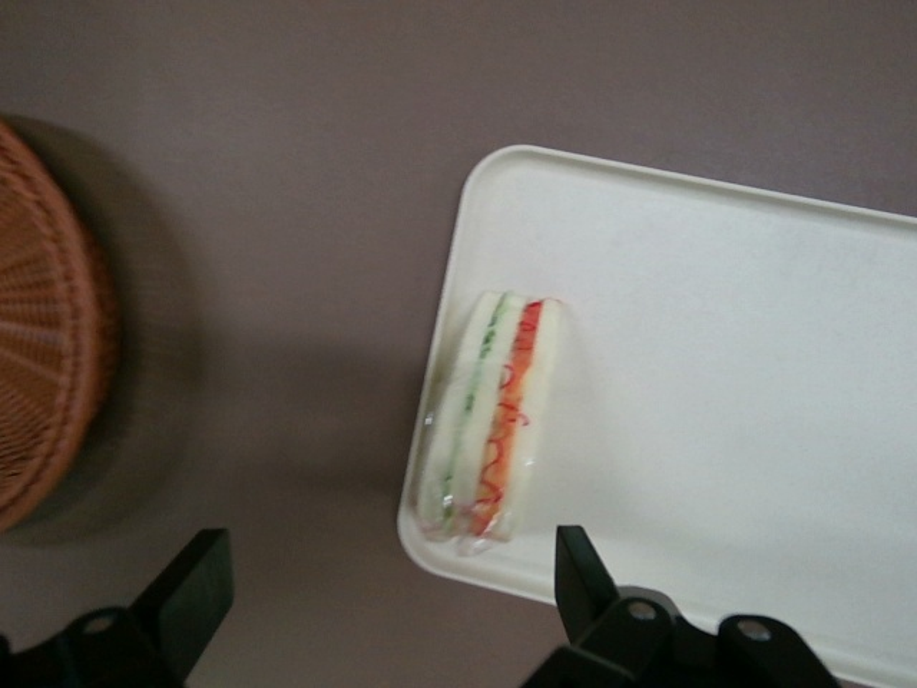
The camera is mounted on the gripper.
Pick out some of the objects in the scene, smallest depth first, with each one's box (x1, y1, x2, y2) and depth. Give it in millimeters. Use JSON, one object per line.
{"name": "wrapped sandwich", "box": [417, 292, 562, 550], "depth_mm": 275}
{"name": "white plastic tray", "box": [398, 146, 917, 687], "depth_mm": 327}
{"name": "brown wicker basket", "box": [0, 122, 117, 532], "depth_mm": 356}

